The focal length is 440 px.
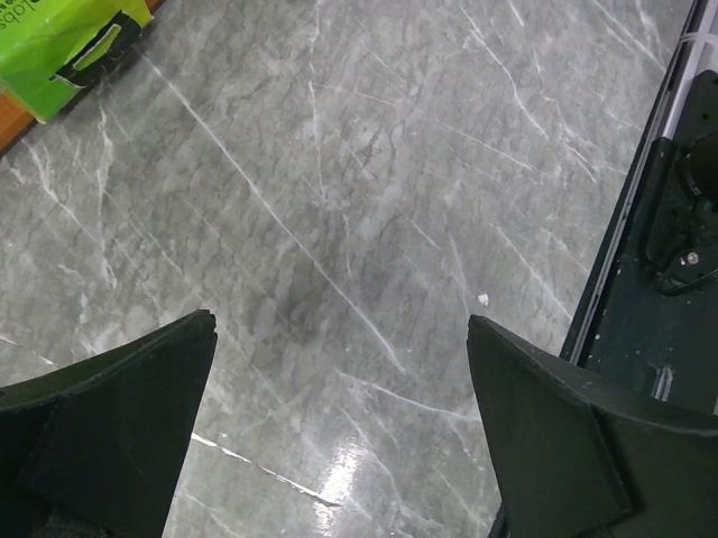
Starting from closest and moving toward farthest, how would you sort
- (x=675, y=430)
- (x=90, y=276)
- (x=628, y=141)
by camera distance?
(x=675, y=430), (x=90, y=276), (x=628, y=141)

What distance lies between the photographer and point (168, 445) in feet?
0.38

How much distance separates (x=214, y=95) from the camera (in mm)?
314

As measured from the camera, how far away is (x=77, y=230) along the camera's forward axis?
282mm

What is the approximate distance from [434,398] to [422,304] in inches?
2.63

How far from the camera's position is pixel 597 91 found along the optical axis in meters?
0.38

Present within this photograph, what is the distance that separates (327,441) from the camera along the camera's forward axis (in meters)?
0.29

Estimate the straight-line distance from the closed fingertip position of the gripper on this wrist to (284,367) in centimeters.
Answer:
15.7

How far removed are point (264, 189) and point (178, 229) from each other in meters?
0.06

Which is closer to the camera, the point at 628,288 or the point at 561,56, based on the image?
the point at 628,288

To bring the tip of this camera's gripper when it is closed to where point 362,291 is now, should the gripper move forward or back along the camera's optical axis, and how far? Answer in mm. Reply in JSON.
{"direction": "forward", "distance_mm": 162}

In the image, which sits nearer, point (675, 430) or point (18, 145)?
point (675, 430)

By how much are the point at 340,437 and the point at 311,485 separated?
0.116ft

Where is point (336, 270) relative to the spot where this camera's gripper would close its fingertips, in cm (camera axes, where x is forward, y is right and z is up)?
(16.1, -0.9, 1.9)

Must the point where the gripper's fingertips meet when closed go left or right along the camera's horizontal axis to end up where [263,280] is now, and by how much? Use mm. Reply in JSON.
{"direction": "left", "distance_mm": 58}

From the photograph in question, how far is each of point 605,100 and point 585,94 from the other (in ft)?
0.07

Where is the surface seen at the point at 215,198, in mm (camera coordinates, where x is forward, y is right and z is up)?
(302, -98, 50)

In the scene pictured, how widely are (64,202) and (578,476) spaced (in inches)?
12.62

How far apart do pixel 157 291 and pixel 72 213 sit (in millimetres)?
75

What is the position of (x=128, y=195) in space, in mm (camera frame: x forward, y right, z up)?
(292, -153, 51)

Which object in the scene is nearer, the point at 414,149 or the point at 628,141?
the point at 414,149

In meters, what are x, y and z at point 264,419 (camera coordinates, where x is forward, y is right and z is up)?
(0.286, -0.061, -0.096)

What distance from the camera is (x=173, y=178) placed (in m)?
0.30

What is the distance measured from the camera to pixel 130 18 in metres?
0.25

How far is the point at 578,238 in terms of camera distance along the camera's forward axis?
352 millimetres

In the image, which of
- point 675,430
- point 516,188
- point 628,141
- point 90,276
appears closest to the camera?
point 675,430

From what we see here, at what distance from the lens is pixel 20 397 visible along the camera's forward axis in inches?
2.97
